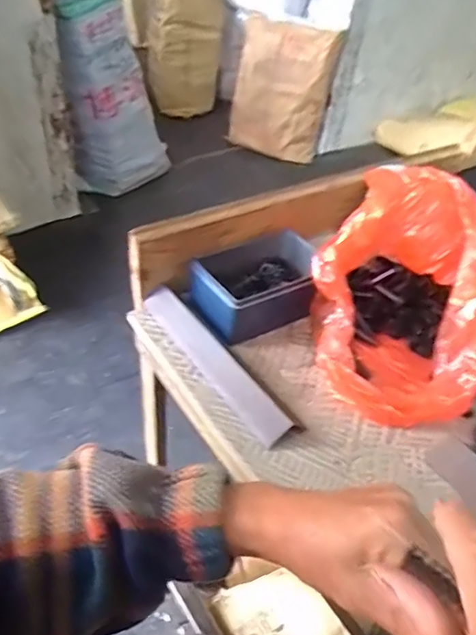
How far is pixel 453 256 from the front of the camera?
604mm

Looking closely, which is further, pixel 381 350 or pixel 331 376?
pixel 381 350

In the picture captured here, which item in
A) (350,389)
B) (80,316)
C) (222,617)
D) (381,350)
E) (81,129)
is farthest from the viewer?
(81,129)

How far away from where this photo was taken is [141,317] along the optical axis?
2.039 ft

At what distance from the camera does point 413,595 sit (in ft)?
0.53

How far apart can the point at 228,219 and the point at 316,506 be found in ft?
1.38

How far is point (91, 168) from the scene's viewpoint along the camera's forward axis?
2741 millimetres

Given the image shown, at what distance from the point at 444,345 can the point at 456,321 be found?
0.03 m

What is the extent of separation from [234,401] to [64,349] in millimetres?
1448

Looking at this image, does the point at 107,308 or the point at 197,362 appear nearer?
the point at 197,362

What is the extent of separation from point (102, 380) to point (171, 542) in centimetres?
146.3

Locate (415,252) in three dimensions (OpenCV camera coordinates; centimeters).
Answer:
(18.7, -6.7, 59.3)

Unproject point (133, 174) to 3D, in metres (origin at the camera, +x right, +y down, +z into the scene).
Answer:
(-0.506, -0.682, 2.683)

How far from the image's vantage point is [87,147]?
8.415 ft

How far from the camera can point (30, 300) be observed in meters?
1.70

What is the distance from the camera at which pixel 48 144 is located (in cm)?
228.1

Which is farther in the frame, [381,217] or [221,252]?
[221,252]

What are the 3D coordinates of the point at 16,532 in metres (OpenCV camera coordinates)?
(-0.120, 0.116, 0.283)

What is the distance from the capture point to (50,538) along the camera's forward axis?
28.4 cm

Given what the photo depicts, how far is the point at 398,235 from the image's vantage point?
586 mm

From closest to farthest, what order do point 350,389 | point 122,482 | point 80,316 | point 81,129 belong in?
point 122,482 < point 350,389 < point 80,316 < point 81,129

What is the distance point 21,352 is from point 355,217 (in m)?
1.50

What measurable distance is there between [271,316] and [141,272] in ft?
0.51
